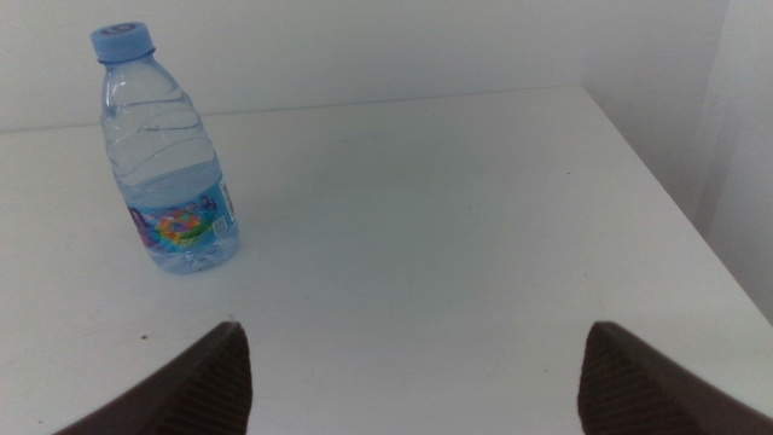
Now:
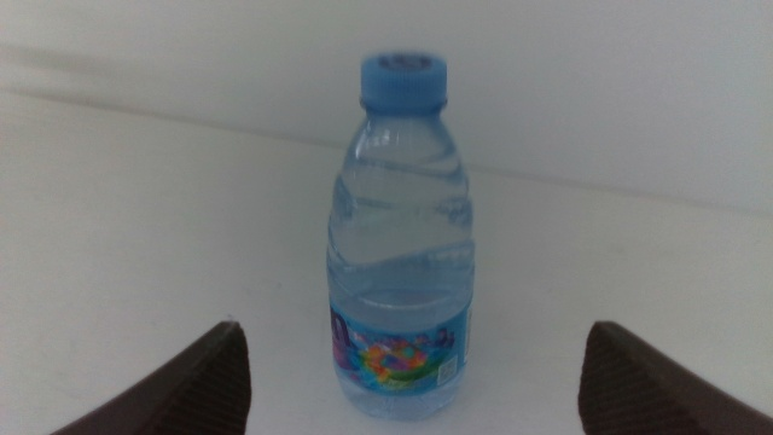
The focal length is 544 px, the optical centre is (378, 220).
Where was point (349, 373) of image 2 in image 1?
[155, 247]
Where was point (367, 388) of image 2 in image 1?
[169, 252]
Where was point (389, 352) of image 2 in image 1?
[173, 220]
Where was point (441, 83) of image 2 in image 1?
[146, 39]
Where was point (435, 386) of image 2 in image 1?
[214, 237]
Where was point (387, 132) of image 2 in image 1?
[122, 76]
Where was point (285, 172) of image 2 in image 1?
[81, 150]
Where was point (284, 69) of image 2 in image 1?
[54, 64]
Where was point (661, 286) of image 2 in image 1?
[372, 155]
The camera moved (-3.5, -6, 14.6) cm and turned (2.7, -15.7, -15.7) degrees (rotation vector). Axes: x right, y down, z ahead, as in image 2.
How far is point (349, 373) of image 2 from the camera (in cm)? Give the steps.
In image 1: (155, 247)
Lens distortion: small
With the camera's turn undone = (155, 247) rotated by (-2.7, 15.7, 15.7) degrees = (311, 232)
Parallax in y = 232 - 373 = -141 px
Pixels from centre = 232 - 220 = 12 px
Depth = (focal length · move down - pixels from centre · move ahead) / parallax = (544 · (-6) - 12 · 14.6) / (-141) = (-3264 - 175.2) / (-141) = -3439.2 / (-141) = 24.4 cm
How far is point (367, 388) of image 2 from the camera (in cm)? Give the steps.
In image 1: (169, 252)
Lens distortion: small
With the camera's turn undone = (169, 252) rotated by (-2.7, 15.7, 15.7) degrees = (321, 240)
Parallax in y = 240 - 388 = -148 px
Pixels from centre = 240 - 220 = 20 px
Depth = (focal length · move down - pixels from centre · move ahead) / parallax = (544 · (-6) - 20 · 14.6) / (-148) = (-3264 - 292) / (-148) = -3556 / (-148) = 24.0 cm
